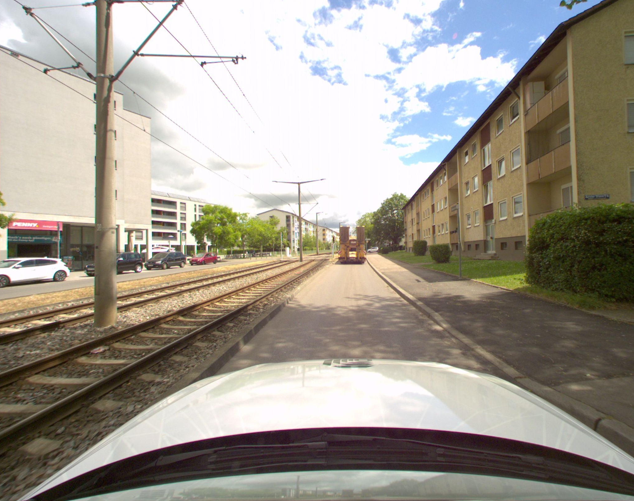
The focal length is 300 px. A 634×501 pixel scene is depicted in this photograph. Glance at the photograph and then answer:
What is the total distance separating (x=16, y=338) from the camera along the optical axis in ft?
21.0

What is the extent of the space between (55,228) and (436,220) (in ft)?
122

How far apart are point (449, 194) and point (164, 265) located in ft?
93.3

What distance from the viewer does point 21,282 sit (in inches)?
696

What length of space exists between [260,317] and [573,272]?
675 centimetres

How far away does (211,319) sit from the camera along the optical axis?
291 inches

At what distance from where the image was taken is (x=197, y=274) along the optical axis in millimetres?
19285

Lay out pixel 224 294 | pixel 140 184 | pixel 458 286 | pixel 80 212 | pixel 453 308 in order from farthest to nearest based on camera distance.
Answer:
pixel 140 184 > pixel 80 212 > pixel 224 294 > pixel 458 286 > pixel 453 308

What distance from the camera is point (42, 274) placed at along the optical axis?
60.9ft

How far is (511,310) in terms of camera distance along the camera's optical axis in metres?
5.79

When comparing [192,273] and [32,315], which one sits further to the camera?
[192,273]

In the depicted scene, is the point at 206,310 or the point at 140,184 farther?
the point at 140,184

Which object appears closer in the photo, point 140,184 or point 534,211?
point 534,211

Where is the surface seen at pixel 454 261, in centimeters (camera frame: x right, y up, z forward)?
(937, -75, 1956)

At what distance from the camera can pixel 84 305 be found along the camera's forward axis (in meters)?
9.69

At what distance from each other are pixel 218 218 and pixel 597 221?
41.0m

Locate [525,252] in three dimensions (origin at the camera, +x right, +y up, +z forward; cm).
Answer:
(576, -4, 776)

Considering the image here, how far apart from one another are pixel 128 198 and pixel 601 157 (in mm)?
38346

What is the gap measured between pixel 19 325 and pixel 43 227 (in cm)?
2319

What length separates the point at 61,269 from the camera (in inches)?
768

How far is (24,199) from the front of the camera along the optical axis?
24828 mm

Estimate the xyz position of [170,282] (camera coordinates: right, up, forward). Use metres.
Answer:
(-6.92, -1.49, 15.13)

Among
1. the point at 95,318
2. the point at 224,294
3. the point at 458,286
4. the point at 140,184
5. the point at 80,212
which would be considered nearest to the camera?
the point at 95,318
